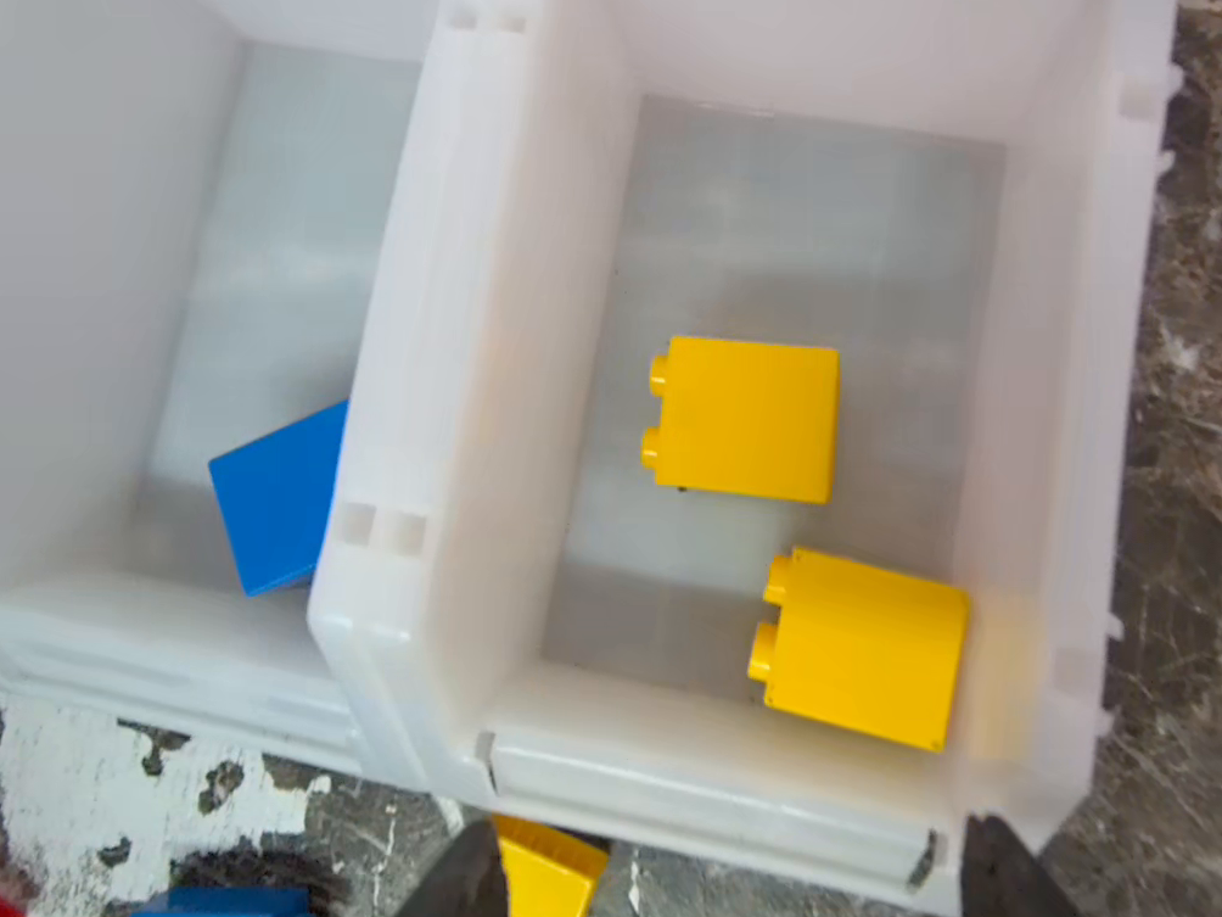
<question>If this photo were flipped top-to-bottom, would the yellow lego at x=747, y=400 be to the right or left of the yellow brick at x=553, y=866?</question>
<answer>Right</answer>
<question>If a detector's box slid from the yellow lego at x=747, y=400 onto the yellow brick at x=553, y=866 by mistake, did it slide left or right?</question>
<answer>Left</answer>
